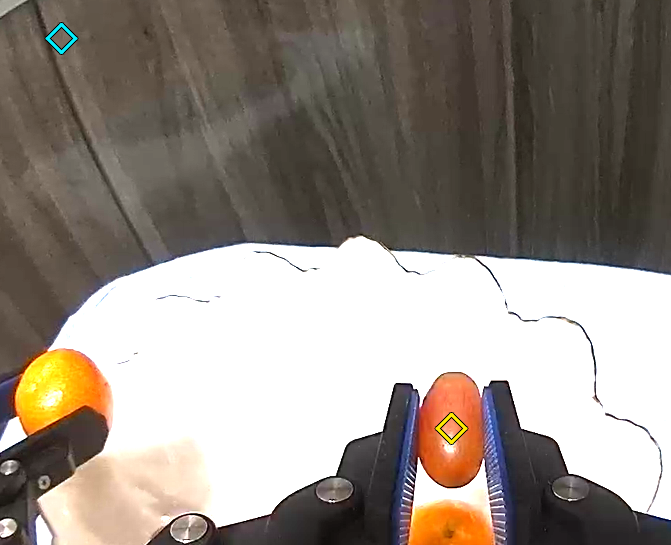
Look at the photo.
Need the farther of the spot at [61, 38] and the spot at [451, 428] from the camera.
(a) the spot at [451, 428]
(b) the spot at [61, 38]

(b)

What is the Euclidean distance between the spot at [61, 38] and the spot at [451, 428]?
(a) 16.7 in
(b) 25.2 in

(a)

